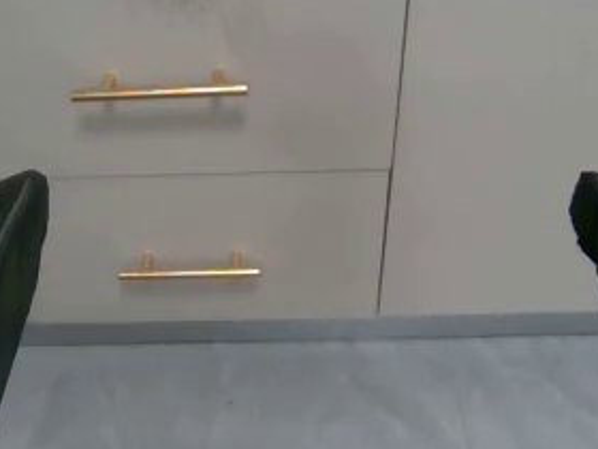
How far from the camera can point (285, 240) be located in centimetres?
75.9

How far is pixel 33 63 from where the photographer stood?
23.41 inches

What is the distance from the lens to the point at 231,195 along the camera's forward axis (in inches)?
27.95

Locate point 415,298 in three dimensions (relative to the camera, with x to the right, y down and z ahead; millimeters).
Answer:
(140, 88, 852)

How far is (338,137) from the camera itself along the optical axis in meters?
0.662

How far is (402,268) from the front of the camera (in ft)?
2.654

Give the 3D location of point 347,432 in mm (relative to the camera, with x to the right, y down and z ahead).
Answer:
(56, 244, 829)

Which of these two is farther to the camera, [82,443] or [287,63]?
[82,443]

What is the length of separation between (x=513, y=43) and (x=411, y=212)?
0.687 ft

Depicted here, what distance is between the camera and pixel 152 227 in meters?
0.740

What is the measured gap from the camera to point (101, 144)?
25.90 inches

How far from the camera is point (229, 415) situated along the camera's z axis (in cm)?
84.9

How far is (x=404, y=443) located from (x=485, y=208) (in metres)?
0.290

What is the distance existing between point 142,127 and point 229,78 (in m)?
0.099

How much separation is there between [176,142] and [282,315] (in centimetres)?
28.8

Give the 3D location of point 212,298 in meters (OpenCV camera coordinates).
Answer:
(-0.103, 0.087, 0.828)

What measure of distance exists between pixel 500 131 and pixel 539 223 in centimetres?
14.6

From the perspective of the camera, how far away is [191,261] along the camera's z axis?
0.777m

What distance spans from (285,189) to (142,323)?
0.316 m

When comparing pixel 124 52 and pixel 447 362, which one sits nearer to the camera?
pixel 124 52

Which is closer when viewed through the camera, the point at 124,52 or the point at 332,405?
the point at 124,52
